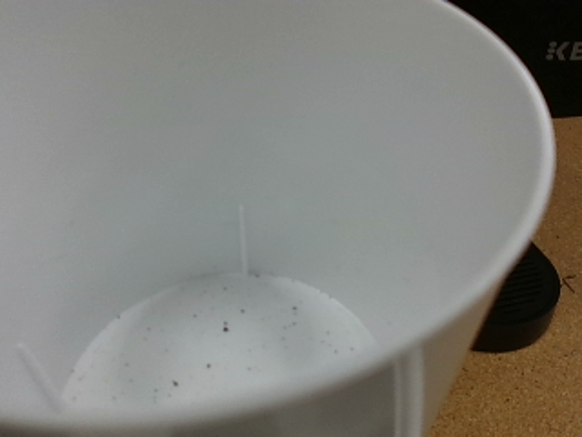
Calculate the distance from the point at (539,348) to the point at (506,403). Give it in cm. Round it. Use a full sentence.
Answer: The Euclidean distance from the point at (539,348) to the point at (506,403) measures 6 centimetres.
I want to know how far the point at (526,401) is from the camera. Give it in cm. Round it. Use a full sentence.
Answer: Seen from the camera, the point at (526,401) lies at a depth of 39 centimetres.
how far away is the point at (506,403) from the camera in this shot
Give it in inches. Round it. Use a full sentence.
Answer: In this image, the depth of the point at (506,403) is roughly 15 inches.
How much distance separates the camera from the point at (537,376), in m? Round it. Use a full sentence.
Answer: Measured from the camera, the point at (537,376) is 0.41 metres away.
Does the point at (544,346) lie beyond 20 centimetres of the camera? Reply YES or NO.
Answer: YES.
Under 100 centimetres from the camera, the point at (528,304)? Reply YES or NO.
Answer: YES.
